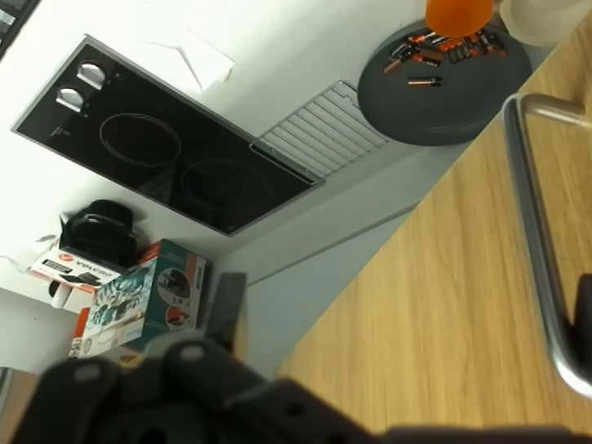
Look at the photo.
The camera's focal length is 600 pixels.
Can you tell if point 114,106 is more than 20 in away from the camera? Yes
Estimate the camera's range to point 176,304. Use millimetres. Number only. 1327
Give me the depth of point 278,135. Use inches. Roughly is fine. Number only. 42
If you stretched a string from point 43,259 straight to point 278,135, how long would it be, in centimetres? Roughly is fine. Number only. 70
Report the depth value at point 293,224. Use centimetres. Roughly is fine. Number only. 128
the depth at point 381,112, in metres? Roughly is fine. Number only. 0.97
